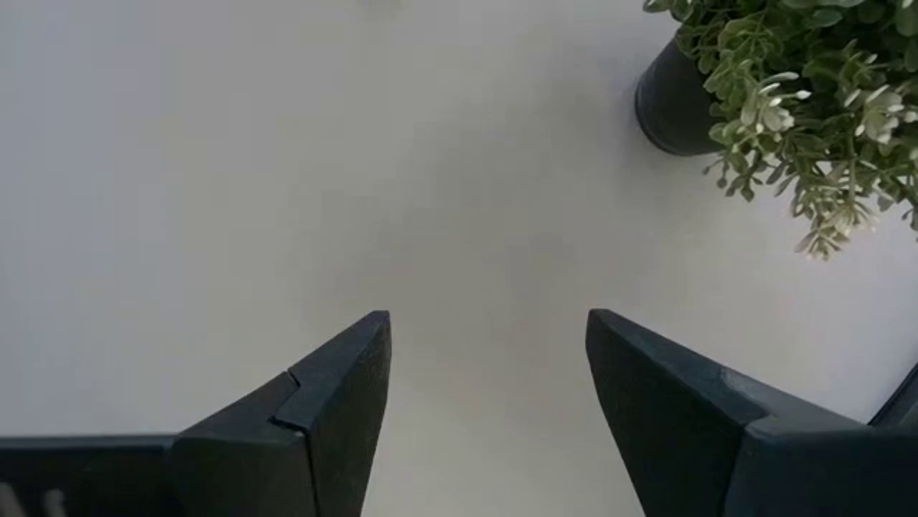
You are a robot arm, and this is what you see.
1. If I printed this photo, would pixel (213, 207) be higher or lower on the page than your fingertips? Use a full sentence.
Pixel (213, 207) is higher in the photo.
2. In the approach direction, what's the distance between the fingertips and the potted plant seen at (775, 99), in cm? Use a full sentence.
The remaining forward travel before the fingers are even with the potted plant seen at (775, 99) is 4.8 cm.
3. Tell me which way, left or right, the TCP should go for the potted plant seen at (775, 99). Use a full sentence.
The potted plant seen at (775, 99) is positioned to the gripper's right.
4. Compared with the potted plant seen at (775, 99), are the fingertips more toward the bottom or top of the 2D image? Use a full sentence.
The fingertips are closer to the bottom edge than the potted plant seen at (775, 99).
